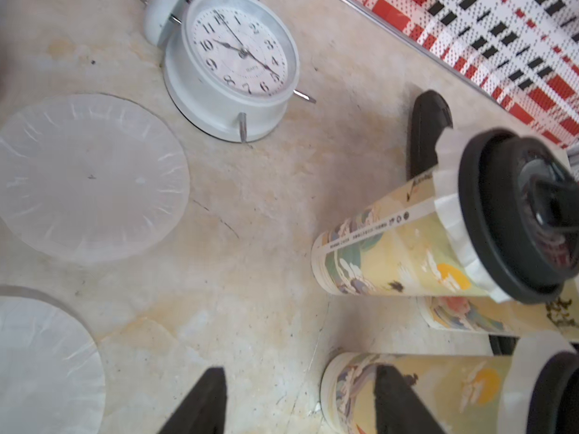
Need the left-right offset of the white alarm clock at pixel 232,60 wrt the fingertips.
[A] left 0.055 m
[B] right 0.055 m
A
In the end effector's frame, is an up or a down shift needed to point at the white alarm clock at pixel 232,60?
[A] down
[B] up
B
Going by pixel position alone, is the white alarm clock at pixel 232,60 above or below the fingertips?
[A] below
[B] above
B
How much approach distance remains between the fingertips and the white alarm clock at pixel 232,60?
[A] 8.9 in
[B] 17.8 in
A
